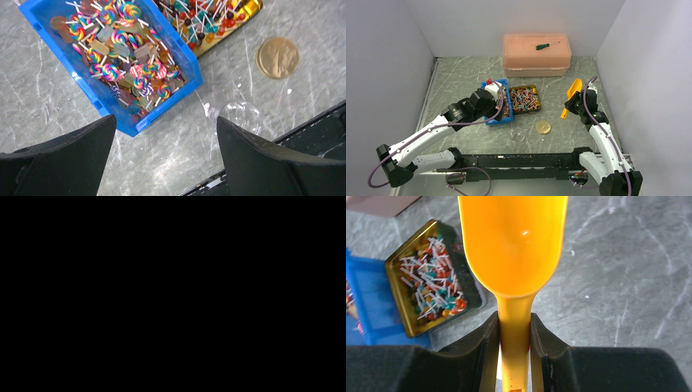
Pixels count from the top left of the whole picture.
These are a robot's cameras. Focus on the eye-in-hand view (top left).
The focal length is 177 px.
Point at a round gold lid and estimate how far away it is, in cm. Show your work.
Pixel: (278, 57)
Edges: (255, 57), (299, 57)
Size in pixels = 299 − 255 = 44 px
True size ≈ 8.7 cm
Depth = focal length × true size ÷ size in pixels = 177 × 8.7 ÷ 44 = 35.0 cm
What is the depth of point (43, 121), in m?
0.34
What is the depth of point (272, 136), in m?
0.36
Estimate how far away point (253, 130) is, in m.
0.36
